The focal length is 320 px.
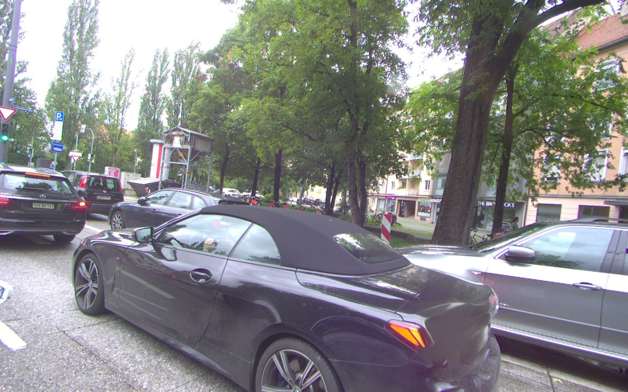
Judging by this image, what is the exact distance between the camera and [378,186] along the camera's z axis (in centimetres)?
2612

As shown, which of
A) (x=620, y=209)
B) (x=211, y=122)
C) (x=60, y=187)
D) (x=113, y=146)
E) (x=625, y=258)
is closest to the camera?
(x=625, y=258)

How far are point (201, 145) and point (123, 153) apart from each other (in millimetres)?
48656

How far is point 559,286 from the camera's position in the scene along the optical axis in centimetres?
353

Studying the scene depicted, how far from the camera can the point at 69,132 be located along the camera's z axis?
50681 millimetres

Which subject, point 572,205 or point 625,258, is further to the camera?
point 572,205

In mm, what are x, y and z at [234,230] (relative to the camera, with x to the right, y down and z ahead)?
(-747, 226, 2957)

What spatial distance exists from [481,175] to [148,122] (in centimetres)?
6396

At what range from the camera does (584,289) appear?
134 inches

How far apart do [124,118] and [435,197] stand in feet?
174

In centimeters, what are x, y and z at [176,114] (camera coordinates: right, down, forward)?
(-2968, -1867, 6914)

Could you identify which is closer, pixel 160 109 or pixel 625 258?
pixel 625 258

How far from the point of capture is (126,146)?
58.5m

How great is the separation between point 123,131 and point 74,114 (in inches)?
364

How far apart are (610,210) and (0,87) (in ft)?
234

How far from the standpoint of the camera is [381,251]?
271 cm

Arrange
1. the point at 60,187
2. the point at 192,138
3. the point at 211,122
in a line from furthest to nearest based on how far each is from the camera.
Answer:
the point at 211,122, the point at 192,138, the point at 60,187

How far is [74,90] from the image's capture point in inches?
1884

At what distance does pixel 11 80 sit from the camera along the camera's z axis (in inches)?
1744

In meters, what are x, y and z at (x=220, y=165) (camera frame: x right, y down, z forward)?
(-8.31, -3.36, 28.30)

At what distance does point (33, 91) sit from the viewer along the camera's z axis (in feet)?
143

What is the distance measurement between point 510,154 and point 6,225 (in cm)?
1818
